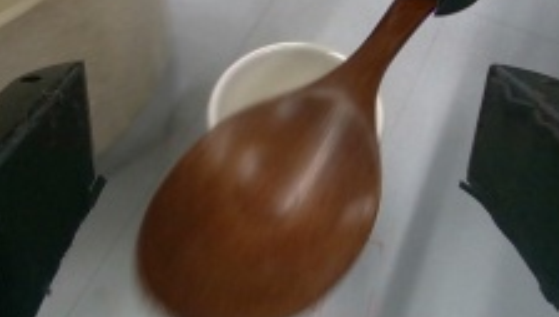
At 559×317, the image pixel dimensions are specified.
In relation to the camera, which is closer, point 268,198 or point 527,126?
point 527,126

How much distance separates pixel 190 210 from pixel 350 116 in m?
0.043

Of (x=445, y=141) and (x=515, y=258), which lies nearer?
(x=515, y=258)

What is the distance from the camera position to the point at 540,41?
0.299 m

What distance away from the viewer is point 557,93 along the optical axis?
93 millimetres

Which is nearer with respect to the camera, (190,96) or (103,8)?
(103,8)

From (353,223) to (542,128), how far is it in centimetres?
4.4

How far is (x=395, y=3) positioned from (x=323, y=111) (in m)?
0.053

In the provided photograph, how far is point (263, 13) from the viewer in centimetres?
30.7

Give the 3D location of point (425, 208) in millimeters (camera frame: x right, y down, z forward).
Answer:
(67, 23, 255)

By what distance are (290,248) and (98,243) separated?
16.0 centimetres

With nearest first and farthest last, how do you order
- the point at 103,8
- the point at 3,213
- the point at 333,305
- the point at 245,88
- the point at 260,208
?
the point at 3,213 < the point at 260,208 < the point at 103,8 < the point at 245,88 < the point at 333,305

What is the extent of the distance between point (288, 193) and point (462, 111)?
0.189 m

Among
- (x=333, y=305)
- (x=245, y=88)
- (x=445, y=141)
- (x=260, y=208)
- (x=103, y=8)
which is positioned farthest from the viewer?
(x=445, y=141)

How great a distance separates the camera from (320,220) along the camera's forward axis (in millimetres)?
116

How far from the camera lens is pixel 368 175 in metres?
0.123

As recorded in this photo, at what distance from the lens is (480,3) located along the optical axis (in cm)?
31.1

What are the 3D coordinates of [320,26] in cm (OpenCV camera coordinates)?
(2.2, -7.4, 30.3)

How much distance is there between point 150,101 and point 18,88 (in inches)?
7.44

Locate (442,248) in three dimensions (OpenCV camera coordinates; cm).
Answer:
(7.2, 4.0, 24.6)

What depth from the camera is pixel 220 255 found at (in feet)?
0.365

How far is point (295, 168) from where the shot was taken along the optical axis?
11.7 centimetres

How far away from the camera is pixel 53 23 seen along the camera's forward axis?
16.7cm
